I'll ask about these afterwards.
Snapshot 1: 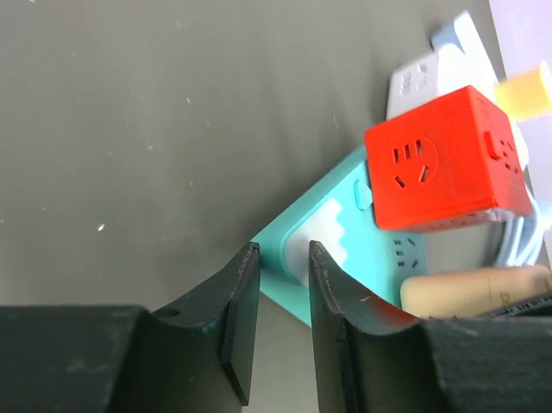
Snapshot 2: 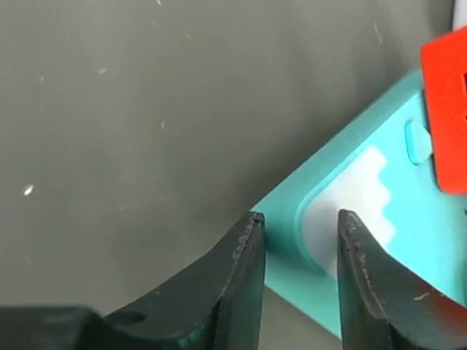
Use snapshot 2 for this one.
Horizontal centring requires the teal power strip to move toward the left.
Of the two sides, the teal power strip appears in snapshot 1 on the right.
